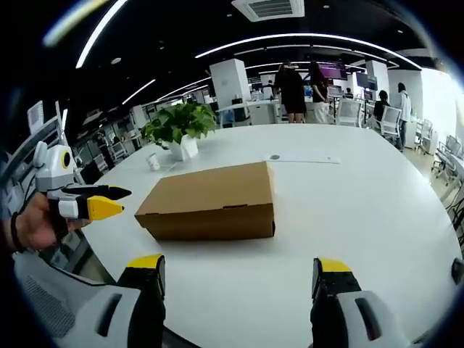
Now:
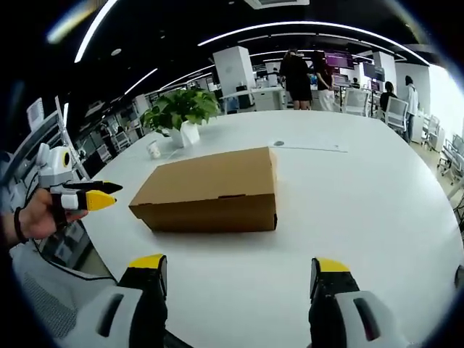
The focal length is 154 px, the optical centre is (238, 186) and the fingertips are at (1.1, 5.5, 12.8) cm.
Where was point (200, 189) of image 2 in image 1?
[205, 200]
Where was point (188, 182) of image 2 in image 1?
[192, 194]
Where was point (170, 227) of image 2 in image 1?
[174, 235]
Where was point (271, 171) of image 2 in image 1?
[269, 184]
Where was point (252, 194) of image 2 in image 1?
[253, 204]
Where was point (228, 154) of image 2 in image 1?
[228, 168]
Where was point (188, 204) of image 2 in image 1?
[193, 214]
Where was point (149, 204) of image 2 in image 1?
[156, 214]
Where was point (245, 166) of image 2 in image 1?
[245, 179]
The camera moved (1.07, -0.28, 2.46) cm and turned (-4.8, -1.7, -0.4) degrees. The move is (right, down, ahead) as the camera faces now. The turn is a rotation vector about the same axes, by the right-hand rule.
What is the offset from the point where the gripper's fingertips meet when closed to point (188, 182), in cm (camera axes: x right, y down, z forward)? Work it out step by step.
In image 1: (192, 194)
Lens distortion: small
Corrected for the turn = (192, 194) rotated by (4.8, 1.7, 0.4) degrees = (197, 181)
Disparity in x = 197 - 188 = 9 px, too small to triangulate
Estimated depth ≈ 27.6 cm
Right of the camera ≈ -9.3 cm
Down from the camera ≈ -0.9 cm
Offset = (right, down, depth) - fingertips = (-9.3, -0.9, 27.6) - (1.1, 5.5, 12.8) = (-10.4, -6.4, 14.8) cm
Between the fingers? no
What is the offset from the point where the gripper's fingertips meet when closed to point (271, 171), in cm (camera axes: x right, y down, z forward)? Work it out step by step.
In image 1: (269, 184)
Lens distortion: small
Corrected for the turn = (269, 184) rotated by (4.8, 1.7, 0.4) degrees = (274, 171)
Disparity in x = 274 - 271 = 3 px, too small to triangulate
Estimated depth ≈ 24.5 cm
Right of the camera ≈ 5.4 cm
Down from the camera ≈ -2.5 cm
Offset = (right, down, depth) - fingertips = (5.4, -2.5, 24.5) - (1.1, 5.5, 12.8) = (4.3, -8.0, 11.7) cm
Between the fingers? no
